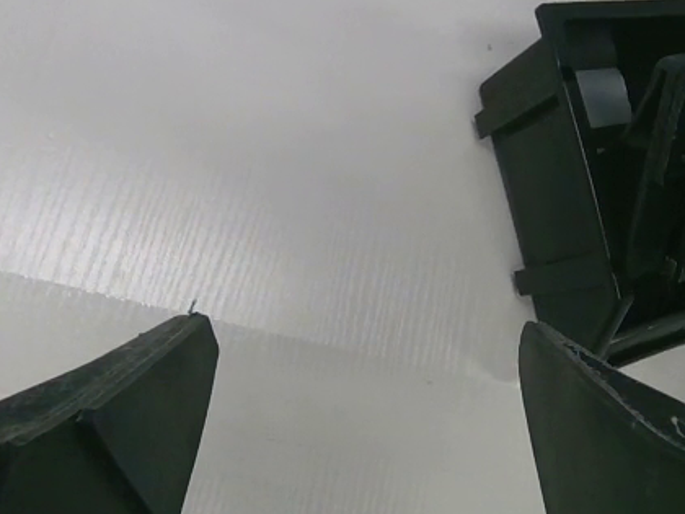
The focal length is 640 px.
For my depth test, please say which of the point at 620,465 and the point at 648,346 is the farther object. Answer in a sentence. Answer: From the camera's viewpoint, the farther of the point at 620,465 and the point at 648,346 is the point at 648,346.
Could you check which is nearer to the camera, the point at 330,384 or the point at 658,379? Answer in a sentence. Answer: Checking the point at 330,384 against the point at 658,379, the one with less depth is the point at 330,384.
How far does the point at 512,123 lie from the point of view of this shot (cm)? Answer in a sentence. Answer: The estimated depth of the point at 512,123 from the camera is 32.1 cm.
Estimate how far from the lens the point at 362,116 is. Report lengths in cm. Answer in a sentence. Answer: The point at 362,116 has a depth from the camera of 33.3 cm.
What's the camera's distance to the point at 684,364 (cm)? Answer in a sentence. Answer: The point at 684,364 has a depth from the camera of 37.5 cm.
